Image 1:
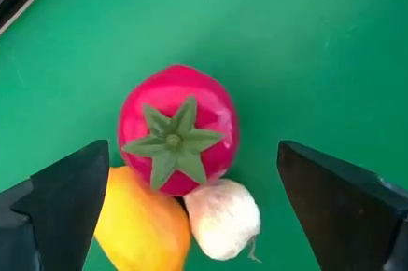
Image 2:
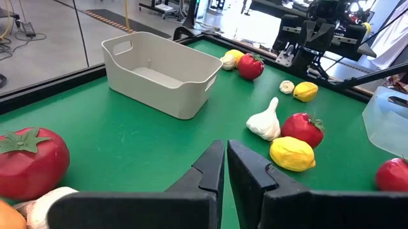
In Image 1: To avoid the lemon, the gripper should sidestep right.
